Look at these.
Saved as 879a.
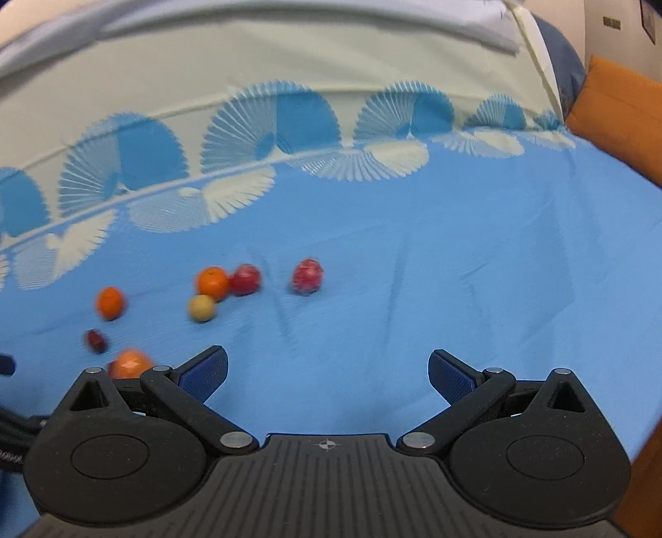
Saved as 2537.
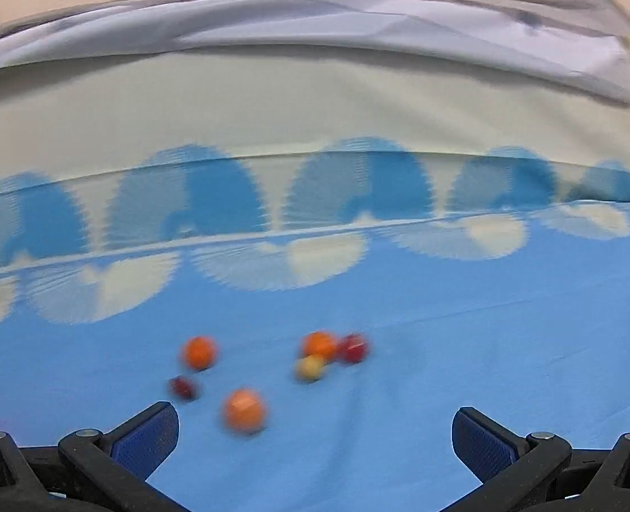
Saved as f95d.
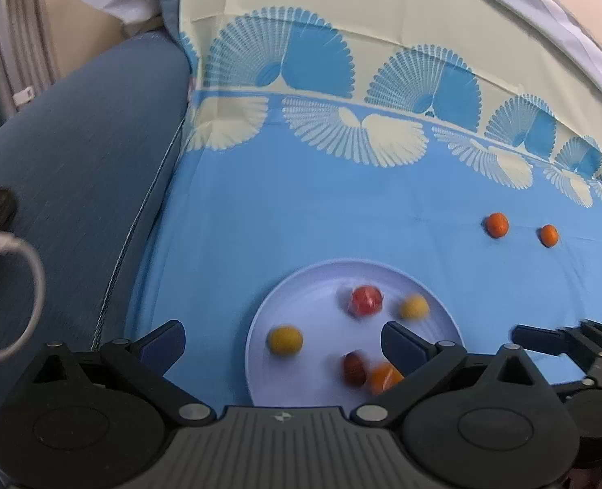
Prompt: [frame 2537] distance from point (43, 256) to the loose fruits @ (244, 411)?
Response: 19.9 inches

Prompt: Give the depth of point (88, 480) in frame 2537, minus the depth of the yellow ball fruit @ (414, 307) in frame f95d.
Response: -8.2 inches

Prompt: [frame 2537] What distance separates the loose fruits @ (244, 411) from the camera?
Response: 13.5 inches

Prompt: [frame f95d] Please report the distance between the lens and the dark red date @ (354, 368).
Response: 9.2 inches

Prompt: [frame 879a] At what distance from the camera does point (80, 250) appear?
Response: 15.4 inches

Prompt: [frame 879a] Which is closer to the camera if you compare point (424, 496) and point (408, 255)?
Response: point (424, 496)

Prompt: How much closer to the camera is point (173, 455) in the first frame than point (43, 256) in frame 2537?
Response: 22.3 inches

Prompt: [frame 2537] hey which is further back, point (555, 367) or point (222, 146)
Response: point (222, 146)

